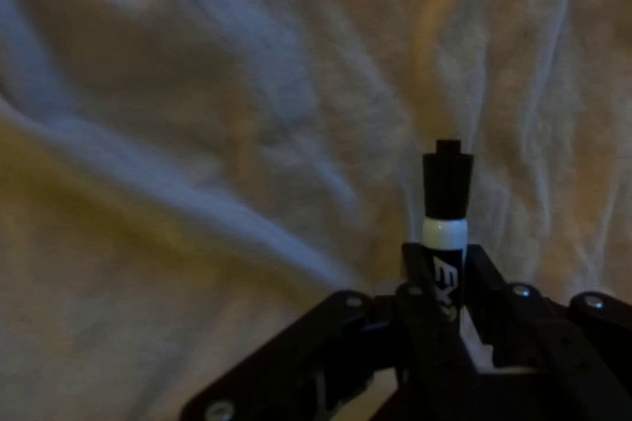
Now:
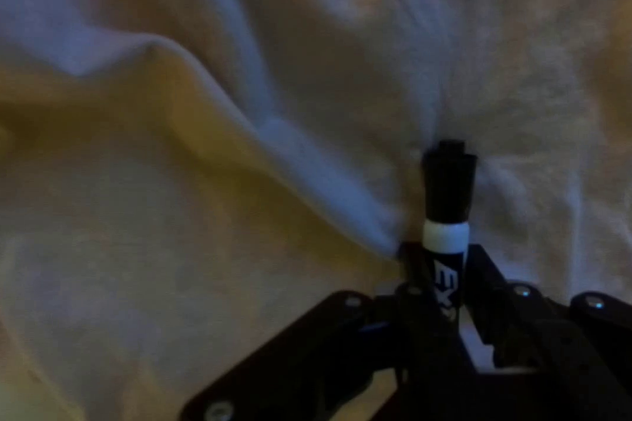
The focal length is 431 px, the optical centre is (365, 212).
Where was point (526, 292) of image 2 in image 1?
on the gripper
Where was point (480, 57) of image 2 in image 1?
[292, 61]
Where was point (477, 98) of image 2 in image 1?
[295, 101]
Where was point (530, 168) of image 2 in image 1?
[358, 172]
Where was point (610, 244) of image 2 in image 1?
hidden
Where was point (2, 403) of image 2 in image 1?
out of view
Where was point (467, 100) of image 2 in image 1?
[285, 102]
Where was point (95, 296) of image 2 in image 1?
out of view
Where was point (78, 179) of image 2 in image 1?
out of view
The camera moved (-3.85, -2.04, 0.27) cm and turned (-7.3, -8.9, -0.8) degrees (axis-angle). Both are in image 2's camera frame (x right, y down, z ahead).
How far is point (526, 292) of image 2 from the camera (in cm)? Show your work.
Match in image 1: it moves with the camera, so can't triangulate
Estimated depth ≈ 12.7 cm
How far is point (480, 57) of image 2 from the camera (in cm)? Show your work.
Match in image 1: (292, 61)
Lens distortion: small
With the camera's turn undone = (292, 61) rotated by (7.3, 8.9, 0.8) degrees = (360, -2)
Parallax in x = 360 - 480 = -120 px
Pixels from centre = 360 - 365 = -5 px
Depth = (focal length * move right - pixels from centre * move ahead) / parallax = (431 * (-3.85) - (-5) * 0.27) / (-120) = (-1659.35 - (-1.35)) / (-120) = -1658 / (-120) = 13.8 cm
